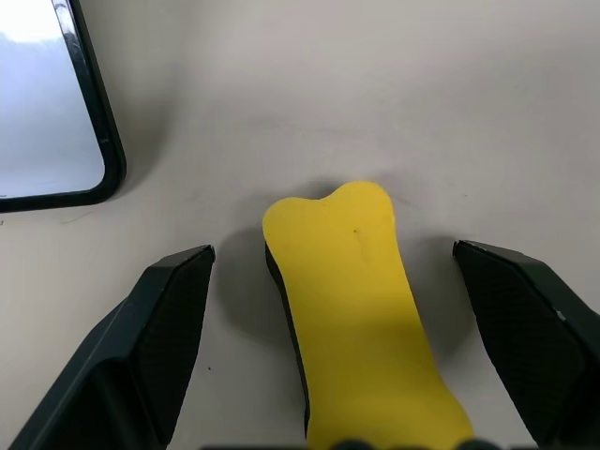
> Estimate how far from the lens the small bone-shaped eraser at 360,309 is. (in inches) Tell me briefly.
The small bone-shaped eraser at 360,309 is at a depth of 3.5 in.
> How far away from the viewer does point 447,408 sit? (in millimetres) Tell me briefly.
The estimated depth of point 447,408 from the camera is 84 mm.
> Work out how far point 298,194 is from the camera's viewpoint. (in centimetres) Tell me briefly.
In this image, the depth of point 298,194 is roughly 11.3 cm.
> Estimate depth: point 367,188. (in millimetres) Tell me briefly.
From where the picture was taken, point 367,188 is about 98 mm away.
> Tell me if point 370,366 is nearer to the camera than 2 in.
No.
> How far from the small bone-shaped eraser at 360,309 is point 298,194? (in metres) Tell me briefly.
Straight-line distance, point 298,194 to the small bone-shaped eraser at 360,309: 0.040 m.
